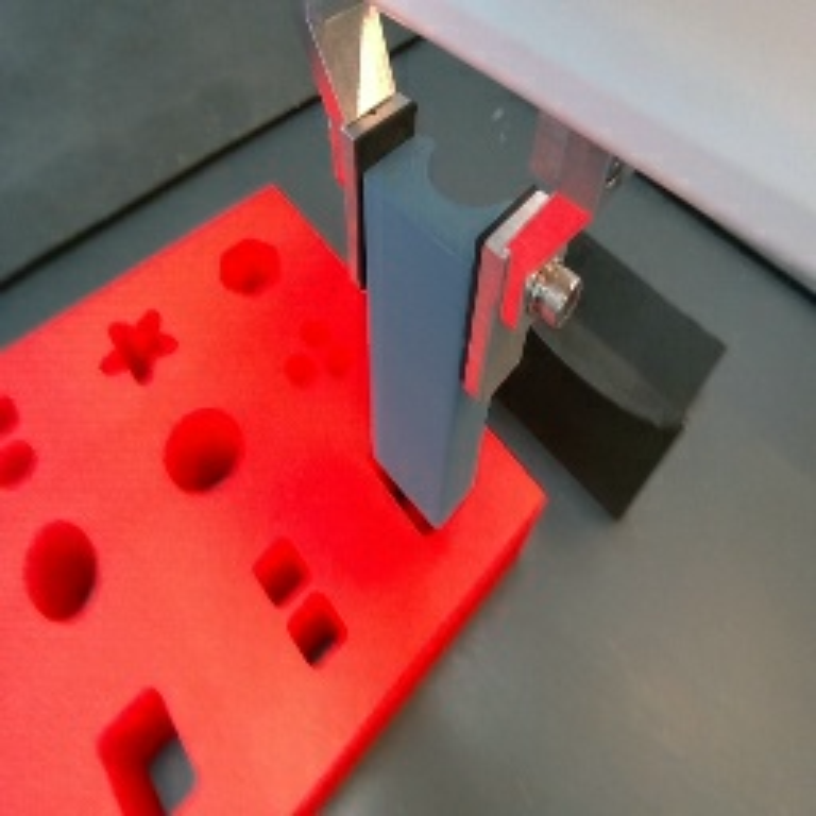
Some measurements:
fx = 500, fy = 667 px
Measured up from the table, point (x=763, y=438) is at 0.0 centimeters.
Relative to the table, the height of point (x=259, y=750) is 4.9 centimeters.
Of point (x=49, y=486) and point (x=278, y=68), point (x=278, y=68) is lower.
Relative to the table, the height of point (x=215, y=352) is 4.9 centimeters.
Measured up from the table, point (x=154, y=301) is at 4.9 centimeters.
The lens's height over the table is 25.7 centimeters.
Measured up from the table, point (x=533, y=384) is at 3.0 centimeters.
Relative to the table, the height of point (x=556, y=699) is 0.0 centimeters.
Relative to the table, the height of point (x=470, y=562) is 4.9 centimeters.
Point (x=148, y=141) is 2.5 centimeters above the table.
